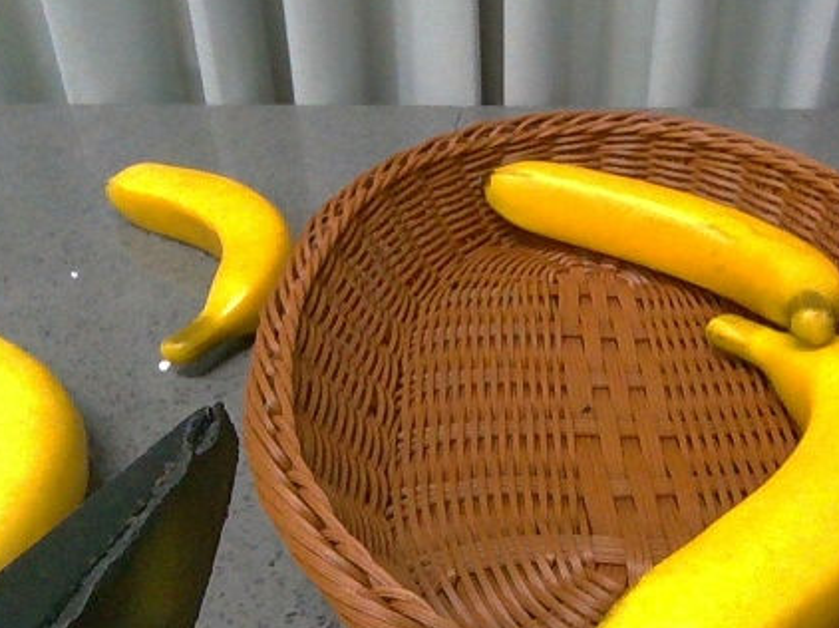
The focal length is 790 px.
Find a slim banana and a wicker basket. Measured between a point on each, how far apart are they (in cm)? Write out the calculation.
Slim banana: at (678, 233), depth ≈ 36.6 cm
Wicker basket: at (494, 420), depth ≈ 31.3 cm
Offset in the image plane ≈ 11.5 cm
Depth offset = 36.6 − 31.3 = 5.3 cm
Total distance = √(offset in the image plane² + depth offset²) = √(11.5² + 5.3²) = 12.7 cm
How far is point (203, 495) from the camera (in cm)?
9.0
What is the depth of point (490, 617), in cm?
23.9
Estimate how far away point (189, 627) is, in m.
0.09
